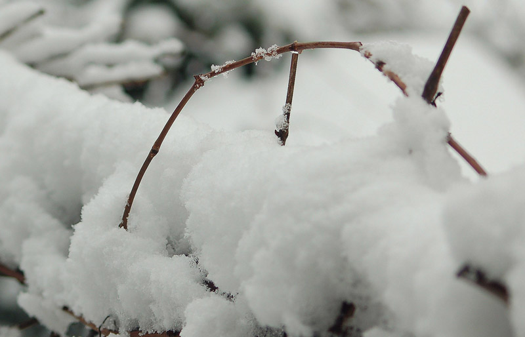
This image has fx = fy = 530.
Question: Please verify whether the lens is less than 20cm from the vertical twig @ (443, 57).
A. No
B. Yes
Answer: A.

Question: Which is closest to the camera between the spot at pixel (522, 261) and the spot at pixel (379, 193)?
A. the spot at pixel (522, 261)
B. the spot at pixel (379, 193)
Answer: A.

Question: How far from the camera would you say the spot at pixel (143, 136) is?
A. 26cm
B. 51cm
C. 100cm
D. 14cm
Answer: B.

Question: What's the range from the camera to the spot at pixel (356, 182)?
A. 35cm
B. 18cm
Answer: A.

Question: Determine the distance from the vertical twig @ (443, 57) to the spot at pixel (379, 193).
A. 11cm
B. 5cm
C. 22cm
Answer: A.

